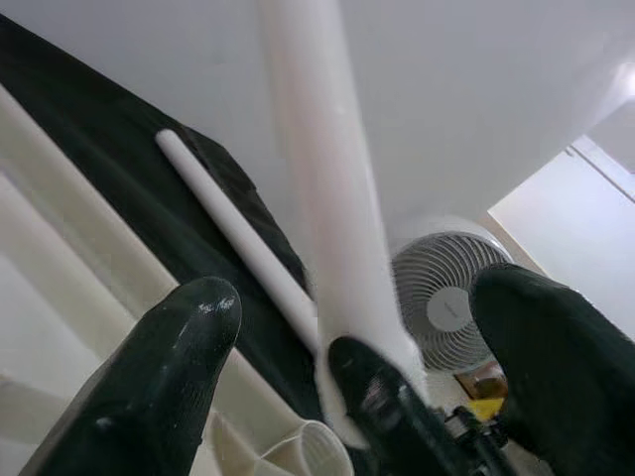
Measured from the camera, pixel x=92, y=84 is 46.1 centimeters away.
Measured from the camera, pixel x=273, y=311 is 42.8 centimeters away.
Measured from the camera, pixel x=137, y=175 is 39.8 centimeters away.
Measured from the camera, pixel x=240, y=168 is 68.7 centimeters away.
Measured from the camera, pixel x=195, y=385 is 7.3 centimeters away.
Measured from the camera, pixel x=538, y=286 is 8.0 centimeters away.
